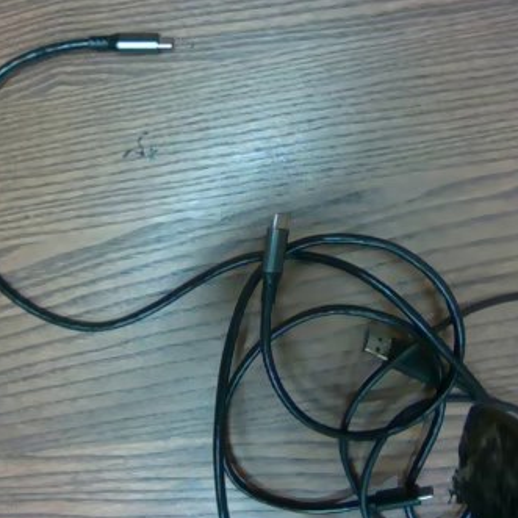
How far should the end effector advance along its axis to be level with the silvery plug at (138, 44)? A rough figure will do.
8 inches
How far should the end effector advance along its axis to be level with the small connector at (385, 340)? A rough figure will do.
6 inches
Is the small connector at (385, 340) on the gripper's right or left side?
right
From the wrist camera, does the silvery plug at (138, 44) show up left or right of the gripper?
left
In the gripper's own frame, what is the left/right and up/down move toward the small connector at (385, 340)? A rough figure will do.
3 inches to the right; 3 inches down
